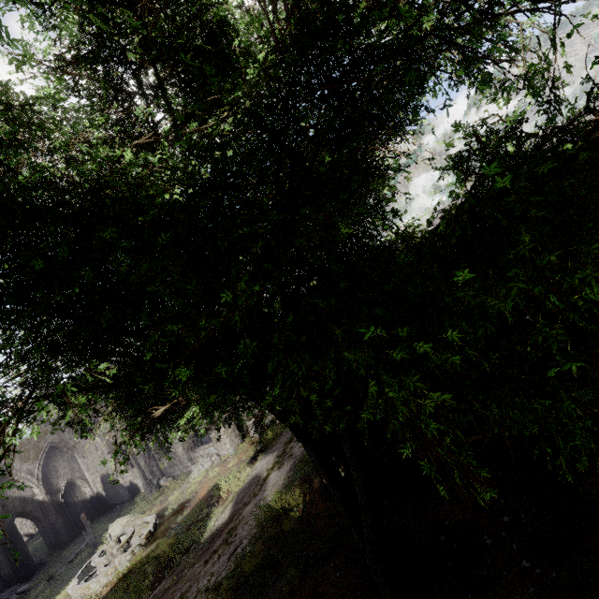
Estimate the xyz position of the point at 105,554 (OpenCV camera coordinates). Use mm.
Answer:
(-9939, 13053, 15328)

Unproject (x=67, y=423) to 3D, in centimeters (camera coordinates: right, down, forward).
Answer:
(-382, 204, 493)

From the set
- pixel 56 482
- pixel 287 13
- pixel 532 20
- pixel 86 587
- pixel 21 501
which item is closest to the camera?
pixel 287 13

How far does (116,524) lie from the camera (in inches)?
726

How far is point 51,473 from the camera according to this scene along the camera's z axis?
91.2ft

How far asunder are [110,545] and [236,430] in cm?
860

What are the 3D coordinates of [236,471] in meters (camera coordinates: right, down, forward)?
(-3.62, 9.83, 17.14)

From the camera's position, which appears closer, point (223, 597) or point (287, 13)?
point (287, 13)

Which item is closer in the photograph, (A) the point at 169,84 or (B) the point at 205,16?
(B) the point at 205,16

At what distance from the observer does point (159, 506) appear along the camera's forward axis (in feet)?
62.9

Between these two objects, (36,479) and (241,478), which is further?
(36,479)

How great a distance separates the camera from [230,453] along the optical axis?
20.5m

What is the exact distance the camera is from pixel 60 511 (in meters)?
27.0

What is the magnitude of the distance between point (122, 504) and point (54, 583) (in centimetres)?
896

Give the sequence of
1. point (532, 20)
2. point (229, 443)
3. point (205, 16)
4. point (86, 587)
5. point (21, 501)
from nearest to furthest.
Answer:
point (532, 20), point (205, 16), point (86, 587), point (229, 443), point (21, 501)

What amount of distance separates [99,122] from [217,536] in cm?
1490

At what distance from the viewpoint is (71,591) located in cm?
1385

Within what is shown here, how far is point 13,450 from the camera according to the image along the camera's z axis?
11.0ft

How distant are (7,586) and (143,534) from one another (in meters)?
17.9

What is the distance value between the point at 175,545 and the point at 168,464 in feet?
40.5

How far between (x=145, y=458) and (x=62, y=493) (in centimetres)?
1024

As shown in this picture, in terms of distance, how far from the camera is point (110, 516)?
2578cm

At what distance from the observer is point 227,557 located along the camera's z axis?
10.7m
